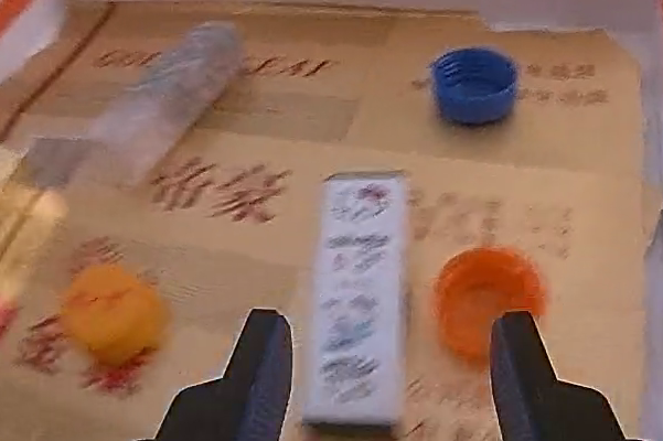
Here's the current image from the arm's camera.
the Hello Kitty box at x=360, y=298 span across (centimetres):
2.6
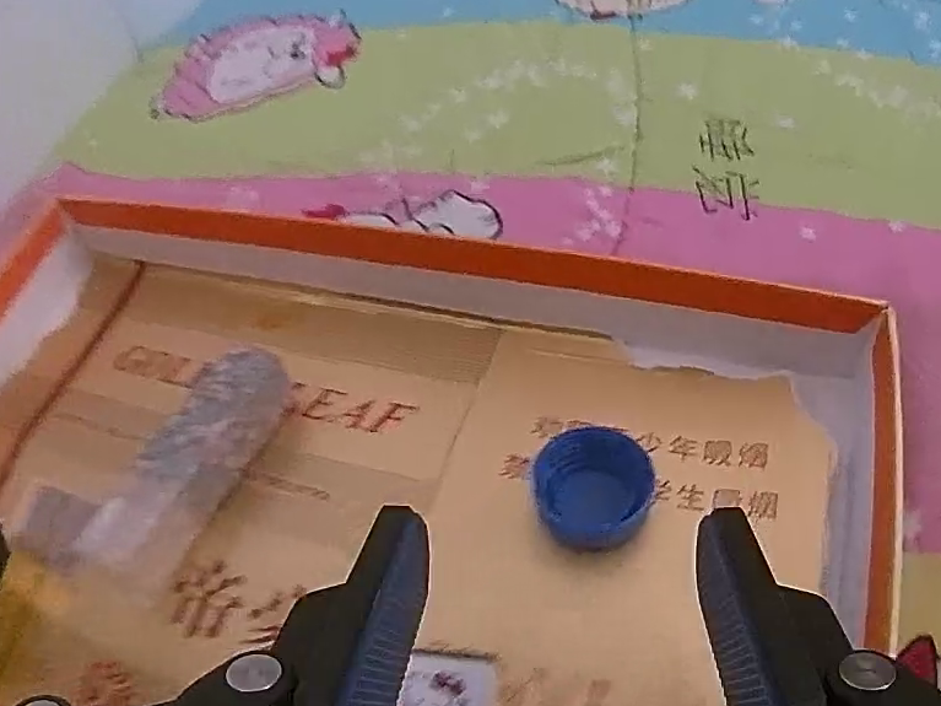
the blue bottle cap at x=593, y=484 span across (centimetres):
3.1
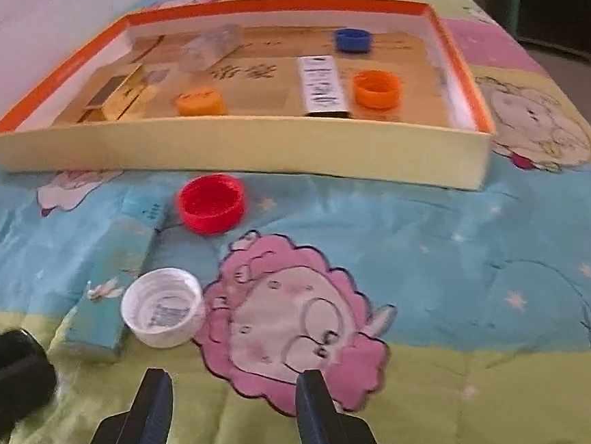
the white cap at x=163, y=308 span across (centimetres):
3.1
